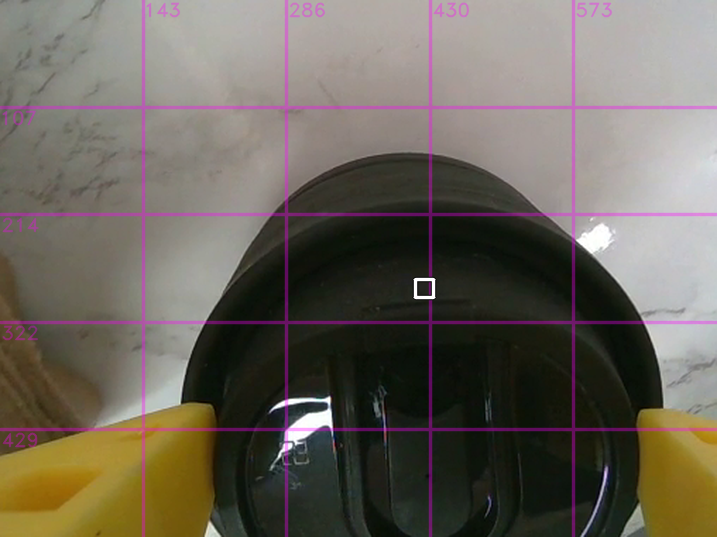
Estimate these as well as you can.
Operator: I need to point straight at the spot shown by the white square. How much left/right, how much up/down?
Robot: Left: 0.000 m; up: 0.025 m.
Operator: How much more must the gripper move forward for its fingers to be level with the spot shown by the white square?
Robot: ~0.006 m.
